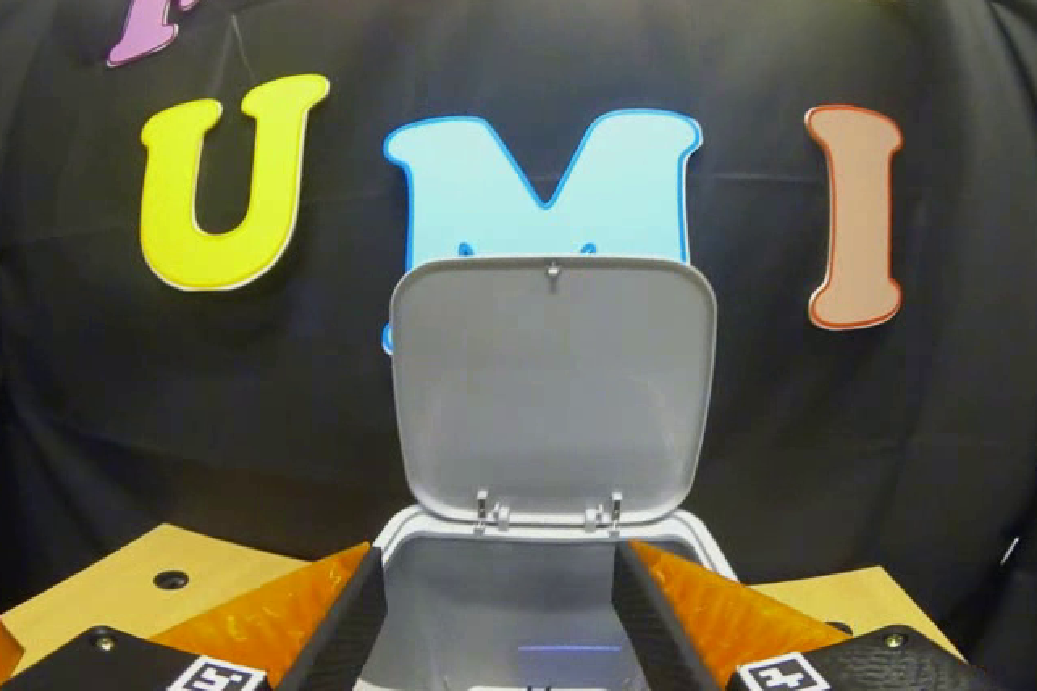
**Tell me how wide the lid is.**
192 millimeters or so.

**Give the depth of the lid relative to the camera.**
Looks like 294 millimeters.

